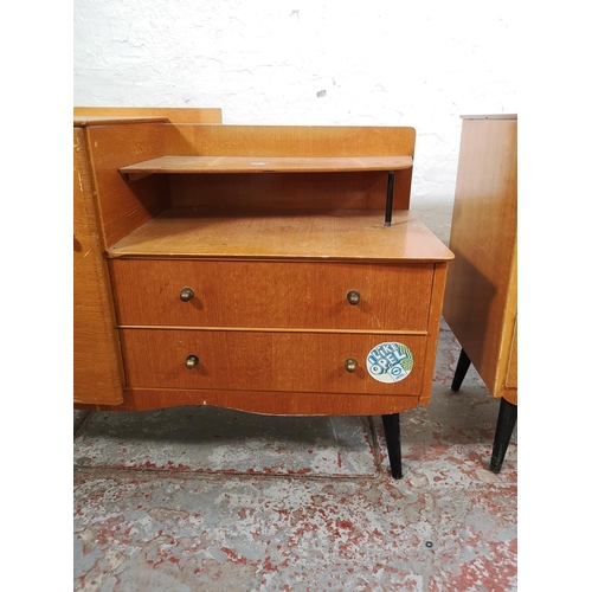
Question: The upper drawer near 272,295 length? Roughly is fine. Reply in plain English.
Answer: I make the upper drawer near 272,295 about 0.7 metres.

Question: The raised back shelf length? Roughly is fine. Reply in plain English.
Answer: I make the raised back shelf about 0.7 metres.

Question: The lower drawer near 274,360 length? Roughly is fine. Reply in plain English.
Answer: I make the lower drawer near 274,360 about 0.7 metres.

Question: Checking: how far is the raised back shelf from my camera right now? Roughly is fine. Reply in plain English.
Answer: Roughly 1.5 metres from the viewpoint.

